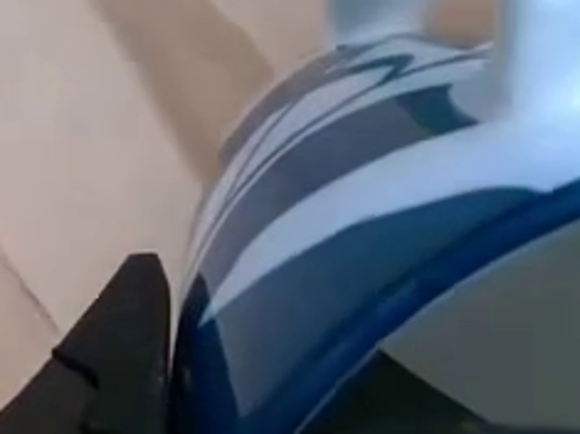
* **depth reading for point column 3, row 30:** 18.3 cm
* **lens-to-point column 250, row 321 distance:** 8.2 cm
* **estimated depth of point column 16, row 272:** 19.3 cm
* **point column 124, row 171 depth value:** 18.4 cm
